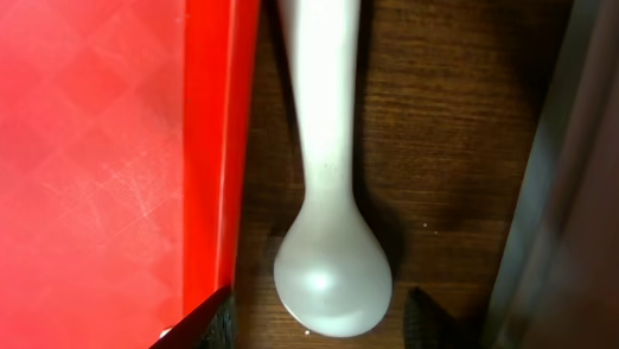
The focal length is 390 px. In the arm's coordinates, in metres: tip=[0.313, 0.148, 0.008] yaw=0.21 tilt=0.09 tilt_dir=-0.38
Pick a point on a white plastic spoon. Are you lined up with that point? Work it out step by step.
White plastic spoon: pixel (332, 278)
Going straight down, the gripper lands at: (317, 279)
Offset right in the picture ≈ 0.004 m
Offset up in the picture ≈ 0.000 m
Picture right, in the arm's axes = (cos(yaw), sin(yaw)) = (cos(0.21), sin(0.21)) = (0.978, 0.208)
Picture up, in the arm's axes = (-sin(yaw), cos(yaw)) = (-0.208, 0.978)
Move = offset right * picture right + offset up * picture up = 0.004 * (0.978, 0.208) + 0.000 * (-0.208, 0.978) = (0.004, 0.001) m
New position = tip + move = (0.313, 0.148) + (0.004, 0.001) = (0.317, 0.149) m
Length of the move = sqrt(0.004^2 + 0.001^2) = 0.004 m
Lined up (within 0.02 m)? 0.004 < 0.02, so yes
